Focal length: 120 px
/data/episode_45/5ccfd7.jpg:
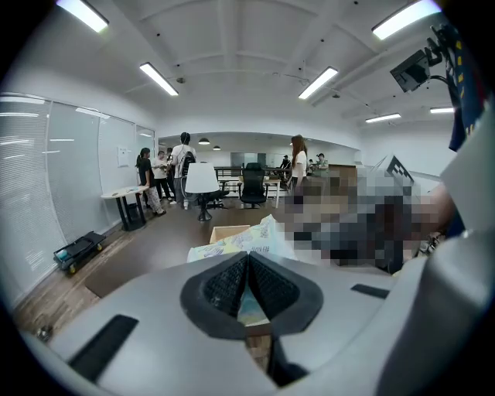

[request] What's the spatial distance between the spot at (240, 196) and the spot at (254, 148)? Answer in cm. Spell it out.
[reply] Three hundred ninety-four centimetres
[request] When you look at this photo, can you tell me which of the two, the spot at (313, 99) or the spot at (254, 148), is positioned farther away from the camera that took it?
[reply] The spot at (254, 148)
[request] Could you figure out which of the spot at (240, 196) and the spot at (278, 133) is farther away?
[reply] The spot at (278, 133)
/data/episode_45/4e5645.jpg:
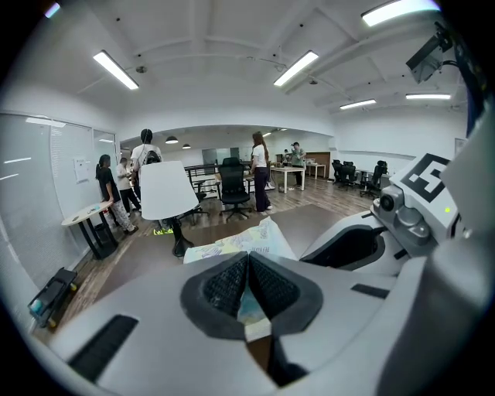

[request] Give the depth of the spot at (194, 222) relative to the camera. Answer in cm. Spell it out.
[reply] Two hundred five centimetres
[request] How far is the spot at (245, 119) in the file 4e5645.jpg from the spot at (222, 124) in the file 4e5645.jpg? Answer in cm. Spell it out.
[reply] Seventy-one centimetres
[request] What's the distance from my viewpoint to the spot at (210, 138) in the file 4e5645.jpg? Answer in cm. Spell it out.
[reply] Four hundred forty-nine centimetres
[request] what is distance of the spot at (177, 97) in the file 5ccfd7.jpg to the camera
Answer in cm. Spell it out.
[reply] Two hundred seventy-eight centimetres
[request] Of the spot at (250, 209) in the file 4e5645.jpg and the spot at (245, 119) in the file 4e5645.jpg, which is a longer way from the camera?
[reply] The spot at (245, 119) in the file 4e5645.jpg
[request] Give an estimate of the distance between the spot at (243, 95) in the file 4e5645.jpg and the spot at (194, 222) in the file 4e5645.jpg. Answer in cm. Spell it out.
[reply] Three hundred sixty-eight centimetres
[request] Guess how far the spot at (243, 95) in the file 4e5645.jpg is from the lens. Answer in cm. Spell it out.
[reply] Two hundred eighty-one centimetres
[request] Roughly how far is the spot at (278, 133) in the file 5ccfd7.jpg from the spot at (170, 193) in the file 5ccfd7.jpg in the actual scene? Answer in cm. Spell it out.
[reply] Four hundred nineteen centimetres
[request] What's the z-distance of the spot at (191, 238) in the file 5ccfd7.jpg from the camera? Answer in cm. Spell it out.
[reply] Fifty-three centimetres
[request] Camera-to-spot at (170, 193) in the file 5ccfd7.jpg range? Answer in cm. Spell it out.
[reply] Three hundred sixty-nine centimetres
